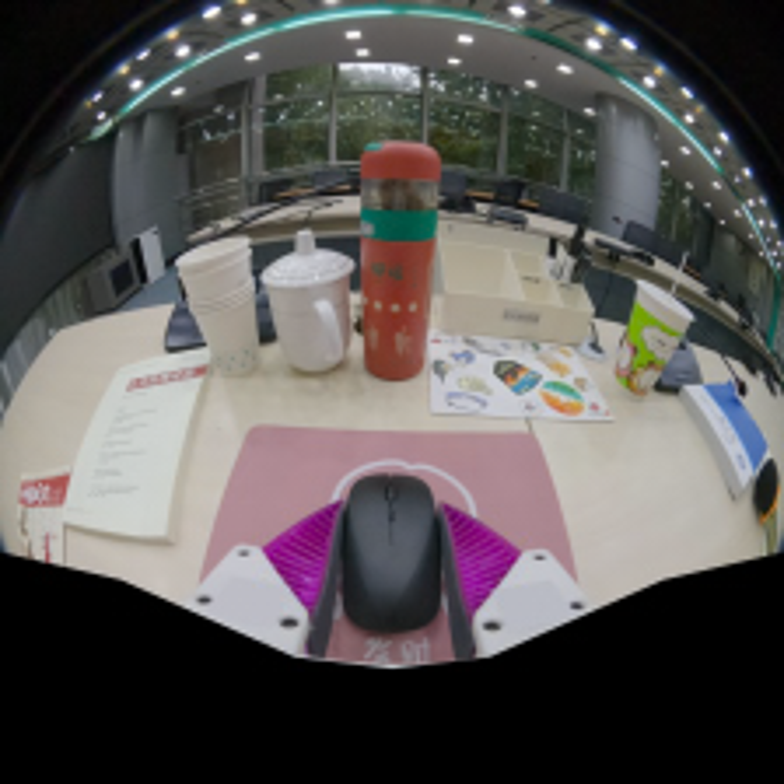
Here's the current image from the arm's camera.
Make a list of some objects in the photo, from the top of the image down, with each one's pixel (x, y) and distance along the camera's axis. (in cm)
1. red bottle: [400, 183], 19.1 cm
2. white paper cup stack: [218, 281], 23.4 cm
3. white lidded mug: [309, 288], 24.0 cm
4. beige storage box: [488, 288], 41.5 cm
5. sticker sheet: [481, 376], 32.0 cm
6. pink mouse pad: [278, 477], 22.0 cm

